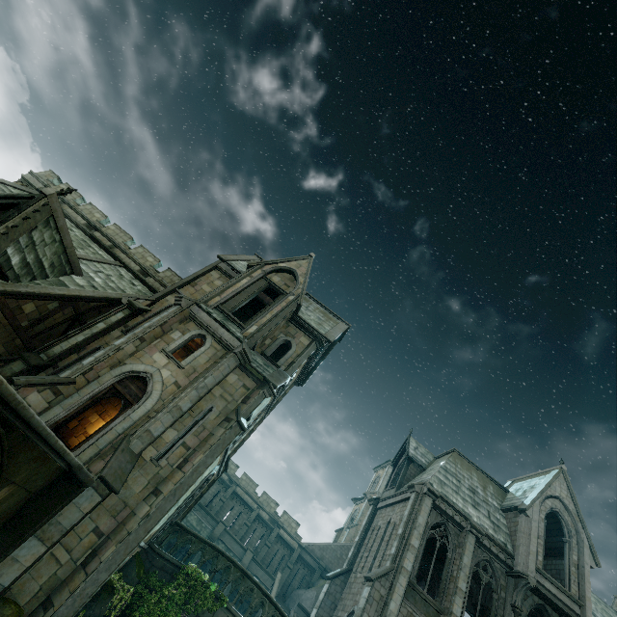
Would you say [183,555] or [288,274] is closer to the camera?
[288,274]

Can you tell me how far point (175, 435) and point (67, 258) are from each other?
10.7 meters

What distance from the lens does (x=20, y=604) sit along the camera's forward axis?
9.04m

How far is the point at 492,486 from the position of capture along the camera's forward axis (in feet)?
83.1

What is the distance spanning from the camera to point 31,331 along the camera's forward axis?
47.4 ft

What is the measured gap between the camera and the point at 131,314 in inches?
667

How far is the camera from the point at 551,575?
21.4m

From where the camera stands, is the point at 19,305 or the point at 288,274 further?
the point at 288,274

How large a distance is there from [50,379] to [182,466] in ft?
19.9

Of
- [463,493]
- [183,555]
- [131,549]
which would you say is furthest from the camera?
[183,555]

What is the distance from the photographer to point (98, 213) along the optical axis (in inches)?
943

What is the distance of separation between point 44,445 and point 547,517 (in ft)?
107

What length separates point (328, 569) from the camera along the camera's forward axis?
104 ft

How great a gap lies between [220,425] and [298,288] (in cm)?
965

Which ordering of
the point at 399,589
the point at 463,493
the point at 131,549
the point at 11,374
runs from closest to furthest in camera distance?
the point at 131,549 < the point at 11,374 < the point at 399,589 < the point at 463,493

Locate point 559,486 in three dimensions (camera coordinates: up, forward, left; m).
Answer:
(-13.44, 23.31, -18.98)

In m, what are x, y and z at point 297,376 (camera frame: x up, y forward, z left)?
(-5.18, 23.50, 0.84)

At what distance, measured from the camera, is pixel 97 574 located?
9484 mm

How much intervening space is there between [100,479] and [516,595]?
2390 centimetres

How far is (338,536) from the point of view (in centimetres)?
4156

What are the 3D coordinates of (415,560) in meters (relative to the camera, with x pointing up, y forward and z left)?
(-14.72, 18.02, -6.22)

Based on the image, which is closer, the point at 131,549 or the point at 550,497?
the point at 131,549

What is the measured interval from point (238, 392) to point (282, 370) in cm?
315
